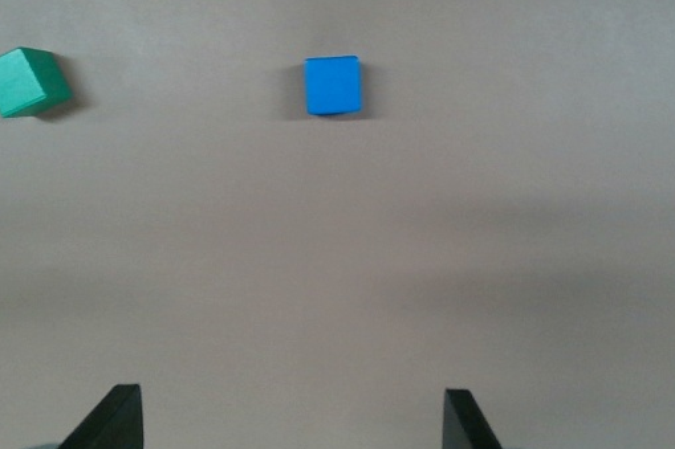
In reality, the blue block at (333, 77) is 4.8 cm wide.
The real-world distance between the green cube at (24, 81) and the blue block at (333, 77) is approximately 27.6 cm.
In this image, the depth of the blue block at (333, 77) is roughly 46.0 cm.
